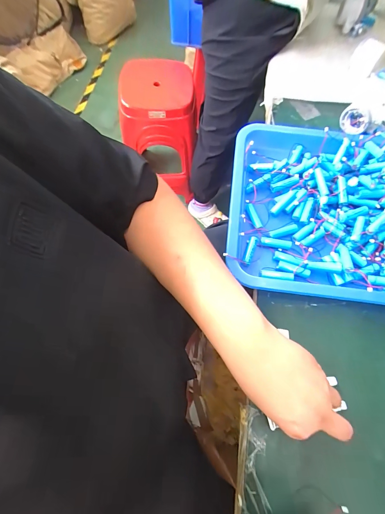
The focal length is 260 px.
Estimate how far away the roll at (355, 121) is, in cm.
49.6
